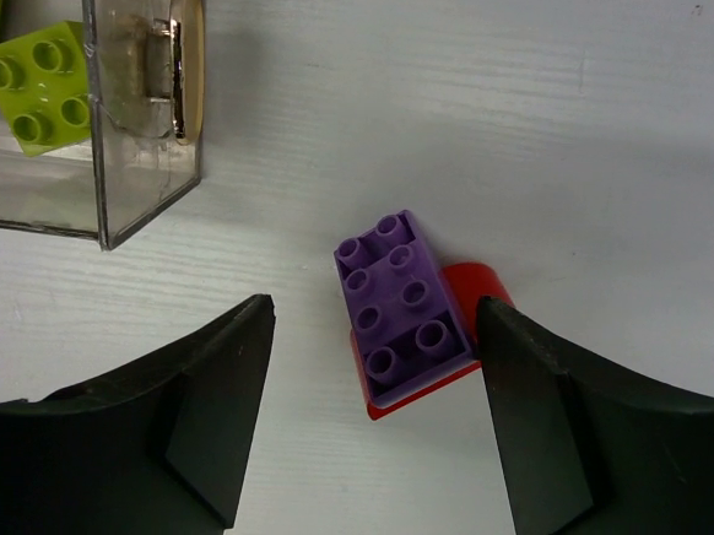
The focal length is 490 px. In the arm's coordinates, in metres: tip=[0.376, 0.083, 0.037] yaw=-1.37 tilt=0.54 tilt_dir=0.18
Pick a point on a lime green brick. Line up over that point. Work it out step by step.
Lime green brick: at (34, 71)
Spot straight below the gripper: (372, 306)
Error right in the image ≈ -0.098 m
Error up in the image ≈ 0.071 m
Image right, in the arm's axes = (cos(yaw), sin(yaw)) = (cos(-1.37), sin(-1.37)) = (0.199, -0.980)
Image up, in the arm's axes = (-sin(yaw), cos(yaw)) = (0.980, 0.199)
Move = error right × image right + error up × image up = -0.098 × (0.199, -0.980) + 0.071 × (0.980, 0.199) = (0.050, 0.110) m
Goal = tip + move = (0.376, 0.083) + (0.050, 0.110) = (0.426, 0.193) m
Length of the move = √(0.050² + 0.110²) = 0.121 m
Already lined up (within 0.02 m)? 0.121 ≥ 0.02, so no
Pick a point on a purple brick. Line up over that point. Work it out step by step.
Purple brick: at (414, 344)
Spot straight below the gripper: (372, 306)
Error right in the image ≈ 0.012 m
Error up in the image ≈ -0.006 m
Image right, in the arm's axes = (cos(yaw), sin(yaw)) = (cos(-1.37), sin(-1.37)) = (0.199, -0.980)
Image up, in the arm's axes = (-sin(yaw), cos(yaw)) = (0.980, 0.199)
Move = error right × image right + error up × image up = 0.012 × (0.199, -0.980) + (-0.006) × (0.980, 0.199) = (-0.003, -0.013) m
Goal = tip + move = (0.376, 0.083) + (-0.003, -0.013) = (0.373, 0.070) m
Length of the move = √((-0.003)² + (-0.013)²) = 0.013 m
Already lined up (within 0.02 m)? 0.013 < 0.02, so yes
